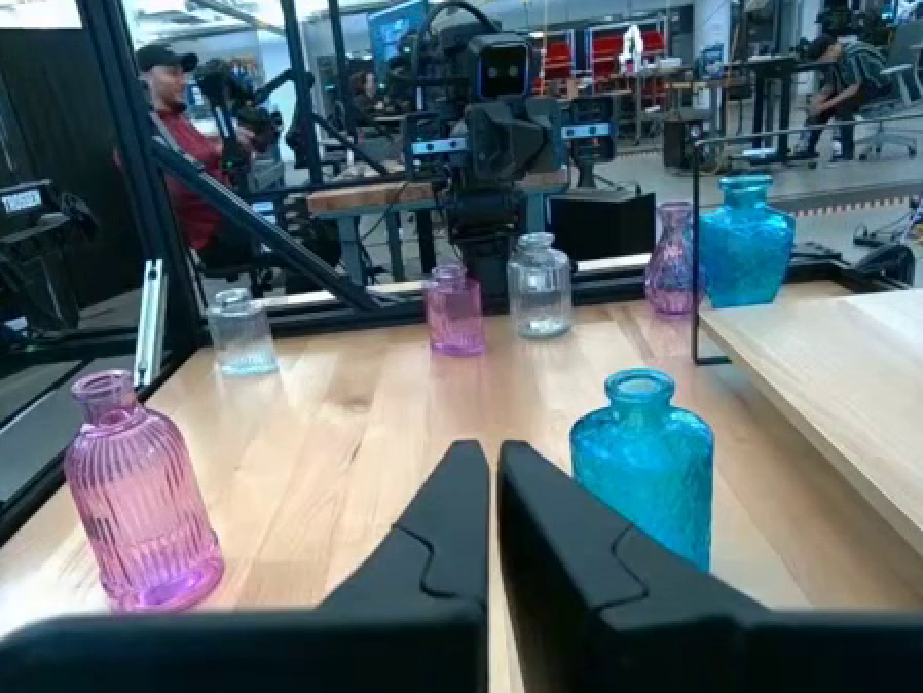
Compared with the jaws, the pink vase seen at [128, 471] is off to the left.
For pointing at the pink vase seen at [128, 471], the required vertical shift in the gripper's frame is down.
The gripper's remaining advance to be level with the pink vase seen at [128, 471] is 0.191 m.
